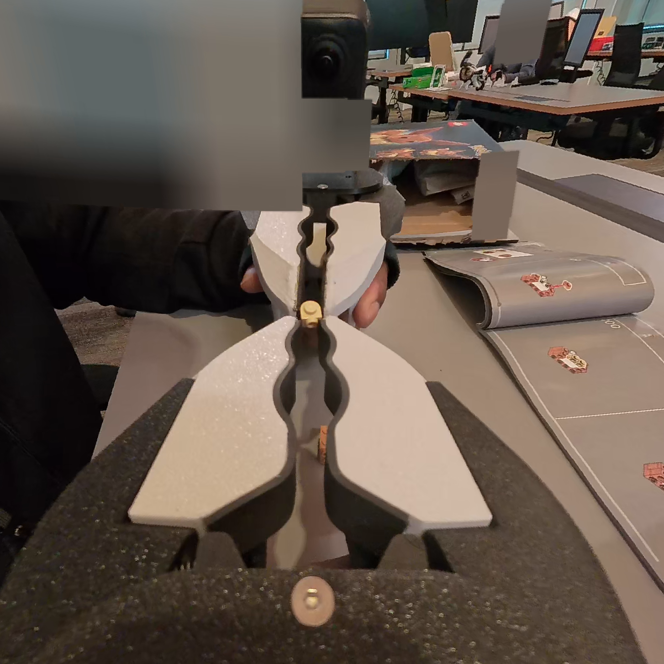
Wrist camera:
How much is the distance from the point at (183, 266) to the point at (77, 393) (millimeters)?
134 millimeters
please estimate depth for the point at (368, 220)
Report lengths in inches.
8 inches
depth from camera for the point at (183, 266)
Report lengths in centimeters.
32 centimeters
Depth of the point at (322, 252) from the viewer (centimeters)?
22 centimeters
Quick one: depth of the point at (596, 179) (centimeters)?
61 centimeters
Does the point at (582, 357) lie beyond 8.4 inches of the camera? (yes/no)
yes
